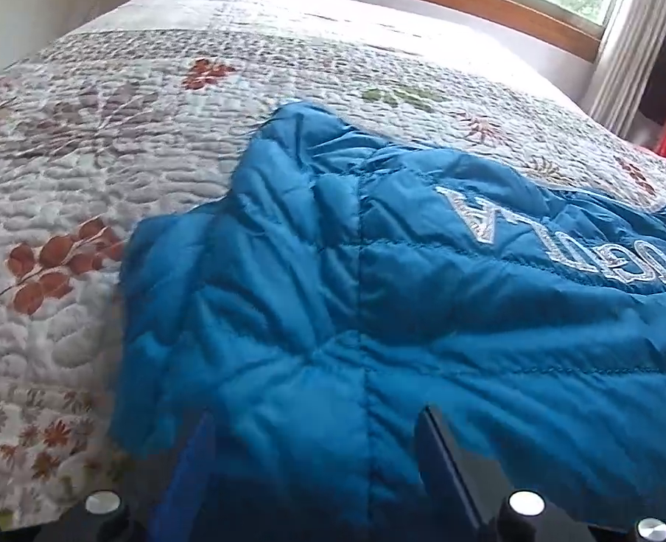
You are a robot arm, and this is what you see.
Relative to the camera, pixel 268,62 sits at a depth of 52.7 cm.
The real-world distance between pixel 591,96 and pixel 239,23 is approximately 198.5 cm.
In this image, the depth of pixel 239,23 is roughly 70.4 cm.
The camera sees pixel 653,209 at a depth of 48.0 cm.
The real-world distance between pixel 603,347 and pixel 653,209 is approximately 45.7 cm.
